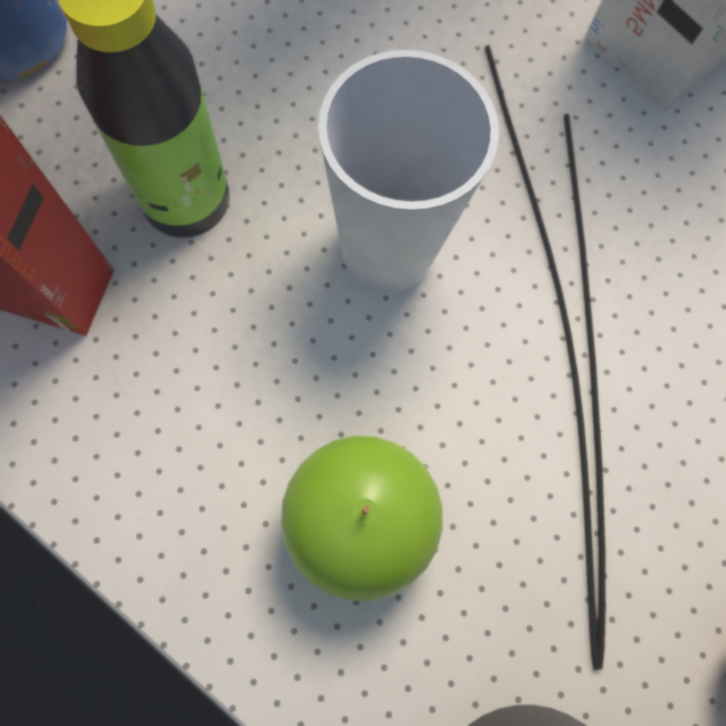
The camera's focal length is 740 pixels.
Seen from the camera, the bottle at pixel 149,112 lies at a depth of 284 mm.
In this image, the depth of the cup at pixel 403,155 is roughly 345 mm.
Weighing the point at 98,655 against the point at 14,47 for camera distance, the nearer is the point at 14,47.
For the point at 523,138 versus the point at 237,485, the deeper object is the point at 523,138.
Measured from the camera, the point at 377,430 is 362 mm away.
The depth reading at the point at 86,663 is 1140 mm.
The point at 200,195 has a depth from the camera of 353 mm.
